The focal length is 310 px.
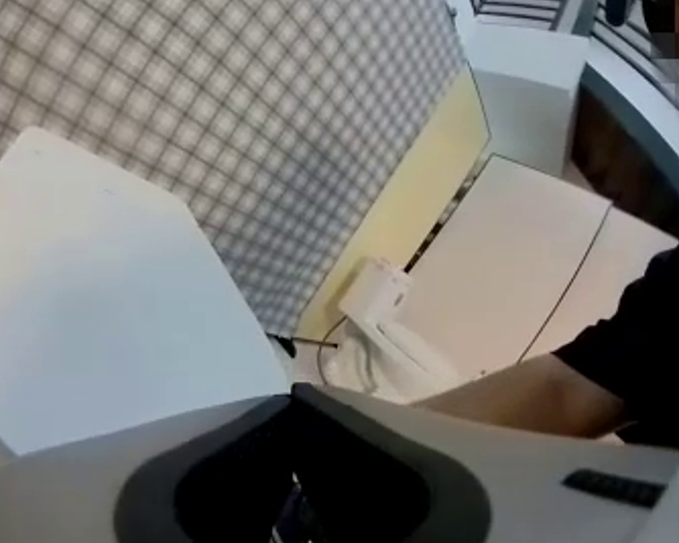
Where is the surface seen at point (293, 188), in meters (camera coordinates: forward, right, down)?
(1.074, -0.161, -0.302)

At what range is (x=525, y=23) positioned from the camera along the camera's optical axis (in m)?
2.20

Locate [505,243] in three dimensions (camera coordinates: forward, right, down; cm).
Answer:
(191.1, 107.1, -16.7)

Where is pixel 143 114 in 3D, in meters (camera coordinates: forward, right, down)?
(0.596, -0.471, -0.381)

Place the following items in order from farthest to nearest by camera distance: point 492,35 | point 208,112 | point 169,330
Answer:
point 492,35
point 208,112
point 169,330

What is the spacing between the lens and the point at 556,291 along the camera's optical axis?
168.4 centimetres

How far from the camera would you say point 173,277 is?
38.0cm

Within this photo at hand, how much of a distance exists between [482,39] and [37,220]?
3.41 metres

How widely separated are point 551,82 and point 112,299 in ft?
9.55

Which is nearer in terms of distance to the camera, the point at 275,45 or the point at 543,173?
the point at 275,45

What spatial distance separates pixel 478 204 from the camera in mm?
2077

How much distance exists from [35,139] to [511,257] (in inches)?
87.34

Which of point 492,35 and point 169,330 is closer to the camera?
point 169,330

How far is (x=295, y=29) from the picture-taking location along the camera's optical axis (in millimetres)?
737

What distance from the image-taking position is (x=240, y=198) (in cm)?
93.9

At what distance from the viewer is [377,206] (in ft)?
4.95

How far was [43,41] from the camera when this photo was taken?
363 millimetres

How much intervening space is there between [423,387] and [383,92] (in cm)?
124.6

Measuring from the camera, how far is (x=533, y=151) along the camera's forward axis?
263.6 centimetres

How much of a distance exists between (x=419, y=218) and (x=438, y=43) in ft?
3.24

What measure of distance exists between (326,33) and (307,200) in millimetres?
595

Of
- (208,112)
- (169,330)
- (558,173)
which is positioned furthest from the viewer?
(558,173)

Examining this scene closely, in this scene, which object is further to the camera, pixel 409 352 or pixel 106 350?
pixel 409 352
